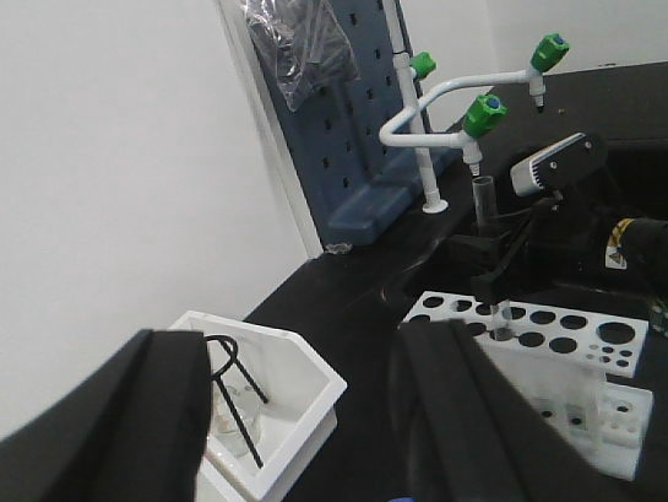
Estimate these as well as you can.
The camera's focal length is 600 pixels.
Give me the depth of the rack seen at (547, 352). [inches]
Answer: Roughly 22.6 inches.
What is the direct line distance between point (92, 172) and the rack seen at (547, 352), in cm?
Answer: Best guess: 54.8 centimetres.
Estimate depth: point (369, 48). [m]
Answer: Looks like 1.106 metres.
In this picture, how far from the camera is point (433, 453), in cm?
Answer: The depth is 9.5 centimetres.
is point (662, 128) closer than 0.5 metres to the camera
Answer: no
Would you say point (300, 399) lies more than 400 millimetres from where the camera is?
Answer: yes
